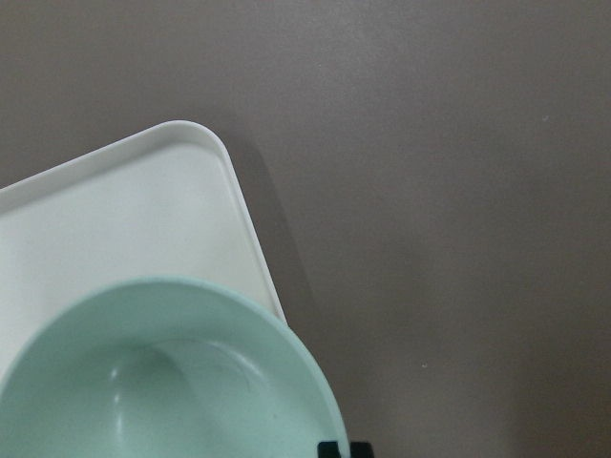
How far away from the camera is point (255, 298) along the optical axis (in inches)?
10.33

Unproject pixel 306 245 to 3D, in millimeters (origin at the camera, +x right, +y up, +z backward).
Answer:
(0, -11, -263)

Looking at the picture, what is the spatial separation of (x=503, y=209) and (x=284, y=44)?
0.17 meters

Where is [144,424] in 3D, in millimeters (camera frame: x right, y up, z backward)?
(-82, -99, -222)

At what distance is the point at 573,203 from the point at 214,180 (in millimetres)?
209

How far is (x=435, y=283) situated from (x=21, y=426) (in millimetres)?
214

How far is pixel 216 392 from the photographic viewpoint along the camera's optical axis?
22.5cm

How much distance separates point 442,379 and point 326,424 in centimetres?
8.5

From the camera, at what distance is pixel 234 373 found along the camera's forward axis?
0.737 feet

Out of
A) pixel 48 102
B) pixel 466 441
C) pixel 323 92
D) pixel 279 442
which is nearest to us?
pixel 279 442

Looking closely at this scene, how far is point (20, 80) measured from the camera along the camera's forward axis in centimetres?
30.1

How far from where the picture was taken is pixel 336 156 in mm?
267

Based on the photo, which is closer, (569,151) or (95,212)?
(569,151)

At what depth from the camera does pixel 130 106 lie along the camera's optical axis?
0.945ft

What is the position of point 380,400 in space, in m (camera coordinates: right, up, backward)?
(0.041, -0.097, -0.247)

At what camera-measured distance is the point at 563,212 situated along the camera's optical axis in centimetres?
24.7

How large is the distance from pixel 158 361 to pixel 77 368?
3.7cm

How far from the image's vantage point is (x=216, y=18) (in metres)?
0.29

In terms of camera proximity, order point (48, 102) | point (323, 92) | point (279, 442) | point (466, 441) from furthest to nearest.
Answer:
point (48, 102)
point (323, 92)
point (466, 441)
point (279, 442)

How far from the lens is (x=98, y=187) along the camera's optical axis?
0.927 feet

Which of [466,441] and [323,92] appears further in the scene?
[323,92]

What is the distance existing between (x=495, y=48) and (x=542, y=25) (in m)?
0.03

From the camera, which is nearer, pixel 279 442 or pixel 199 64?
pixel 279 442
